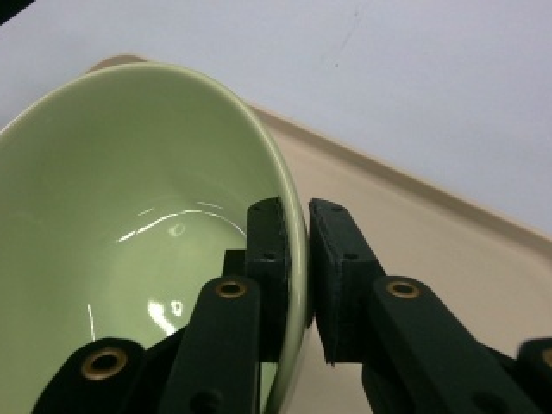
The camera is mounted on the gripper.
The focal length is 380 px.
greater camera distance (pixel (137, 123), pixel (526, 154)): pixel (526, 154)
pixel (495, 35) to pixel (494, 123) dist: 8.3 centimeters
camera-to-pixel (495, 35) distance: 26.9 centimeters
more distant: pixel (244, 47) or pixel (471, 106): pixel (244, 47)
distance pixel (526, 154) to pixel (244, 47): 22.0 centimeters
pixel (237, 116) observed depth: 9.4 centimeters
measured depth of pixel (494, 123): 23.2 centimeters
